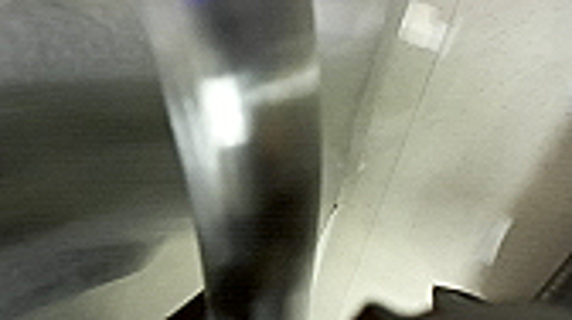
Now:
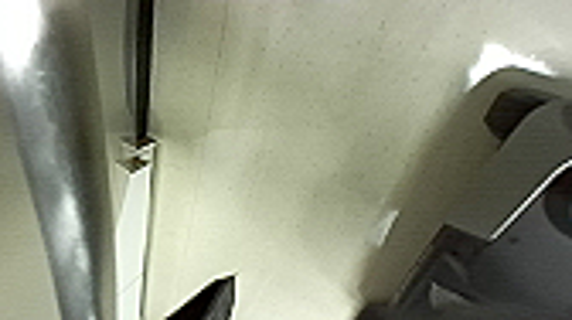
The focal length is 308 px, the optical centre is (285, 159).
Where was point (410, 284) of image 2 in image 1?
[543, 280]
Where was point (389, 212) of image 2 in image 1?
[500, 213]
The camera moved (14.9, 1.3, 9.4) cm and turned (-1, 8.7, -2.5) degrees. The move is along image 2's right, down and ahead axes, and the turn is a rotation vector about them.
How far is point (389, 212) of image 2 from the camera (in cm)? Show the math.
In image 1: (500, 213)
Lens distortion: small
With the camera's turn undone = (500, 213) rotated by (1, -8.7, 2.5) degrees = (434, 211)
Parallax in x = 434 - 389 = 45 px
Pixels from centre = 434 - 285 = 149 px
Depth = (focal length · move right - pixels from centre · move ahead) / parallax = (308 · 14.9 - 149 · 9.4) / 45 = (4589.2 - 1400.6) / 45 = 3188.6 / 45 = 70.9 cm
